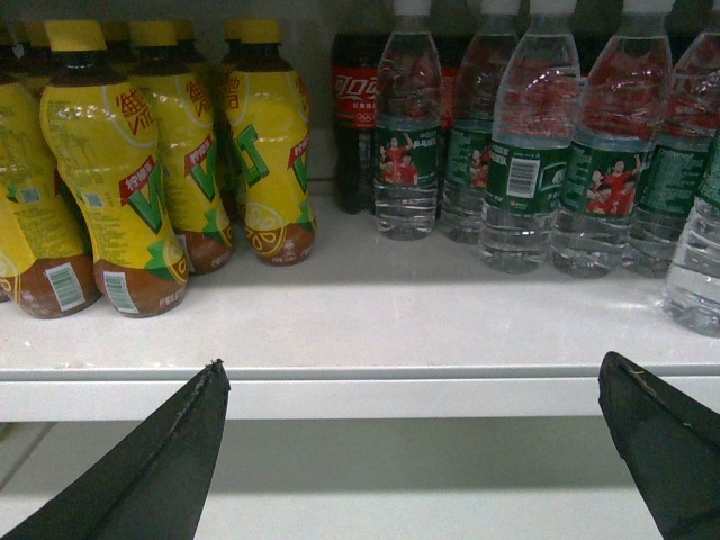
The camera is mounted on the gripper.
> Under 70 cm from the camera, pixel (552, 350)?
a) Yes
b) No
a
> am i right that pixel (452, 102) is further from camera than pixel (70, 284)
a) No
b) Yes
b
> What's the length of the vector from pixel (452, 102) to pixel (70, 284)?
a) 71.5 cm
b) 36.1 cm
b
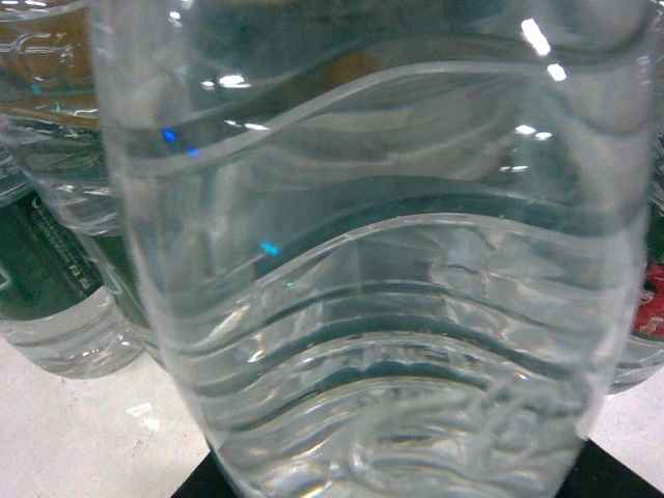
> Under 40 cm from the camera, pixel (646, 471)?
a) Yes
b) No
a
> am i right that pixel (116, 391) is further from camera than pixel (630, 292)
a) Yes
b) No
a
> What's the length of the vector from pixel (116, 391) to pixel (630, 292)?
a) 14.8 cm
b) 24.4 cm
b
